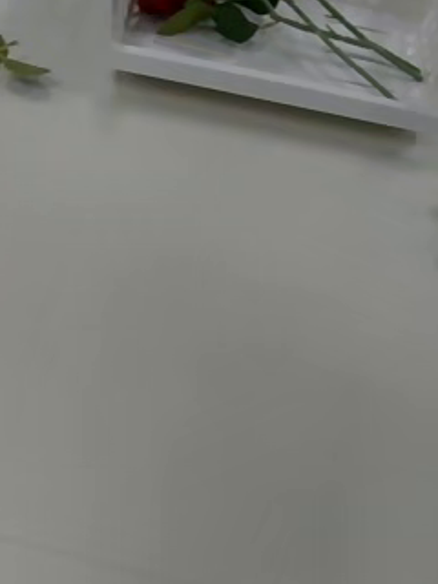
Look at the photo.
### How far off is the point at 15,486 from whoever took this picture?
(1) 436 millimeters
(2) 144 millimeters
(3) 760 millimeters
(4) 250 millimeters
(1)

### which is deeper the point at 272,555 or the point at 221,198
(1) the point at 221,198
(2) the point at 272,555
(1)

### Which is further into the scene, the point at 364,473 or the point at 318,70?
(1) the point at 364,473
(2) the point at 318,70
(2)

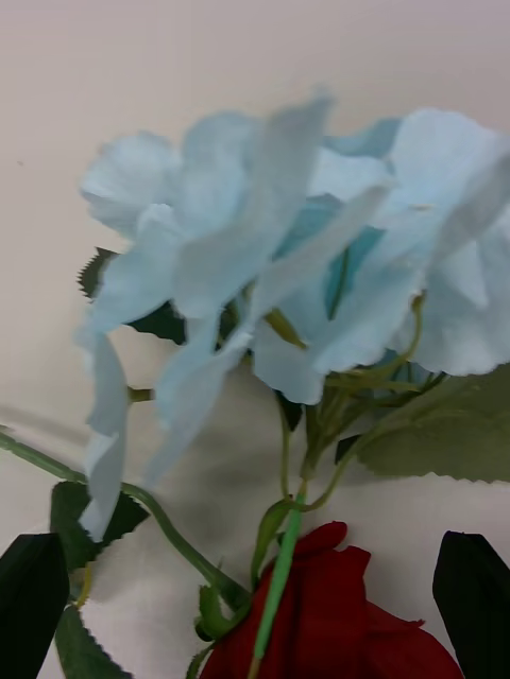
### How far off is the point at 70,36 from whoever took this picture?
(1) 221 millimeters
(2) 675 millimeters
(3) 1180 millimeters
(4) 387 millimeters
(1)

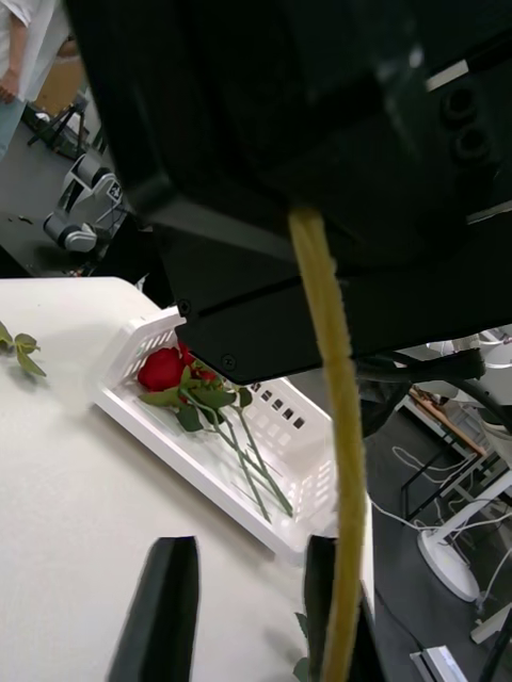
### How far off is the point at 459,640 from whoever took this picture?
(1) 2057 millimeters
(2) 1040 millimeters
(1)

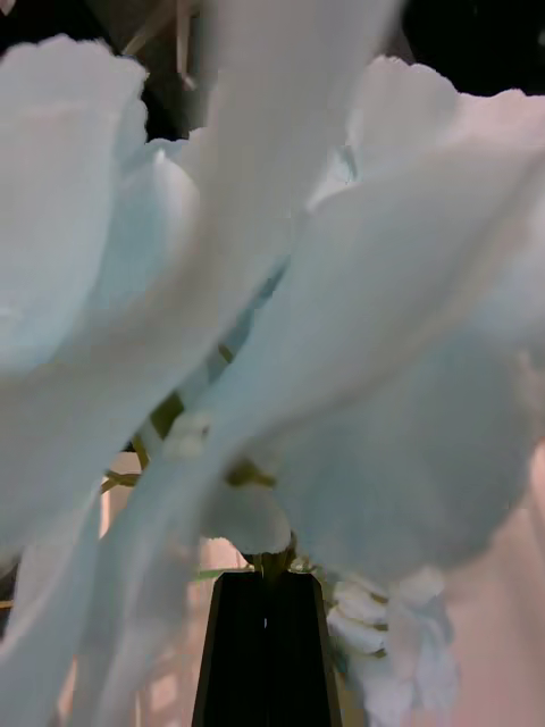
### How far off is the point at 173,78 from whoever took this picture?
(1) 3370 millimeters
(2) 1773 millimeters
(2)

